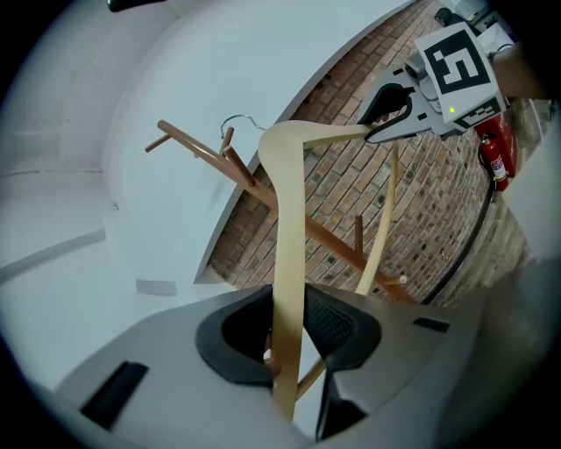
**Question:** Looking at this photo, is the point at x=198, y=183 farther from the camera than the point at x=315, y=308? True or false?
**Answer:** true

**Question:** Range to the point at x=286, y=338 in cm?
**Answer:** 7.6 cm

**Question:** How far does the camera sit from the point at x=316, y=125 in cm?
**Answer:** 13.7 cm

**Question:** Work out how far the point at x=202, y=185 is from the camera's viewpoint. (Unit: cm)
**Answer:** 46.2 cm

**Question:** Quick one: depth of the point at x=247, y=224 in cm?
**Answer:** 62.8 cm

**Question:** What distance is the point at x=270, y=274 from the camera at in cm?
**Answer:** 67.2 cm

**Question:** Please give distance of the point at x=198, y=183 from the point at x=286, y=338. (Unit: cm)
**Answer:** 56.6 cm

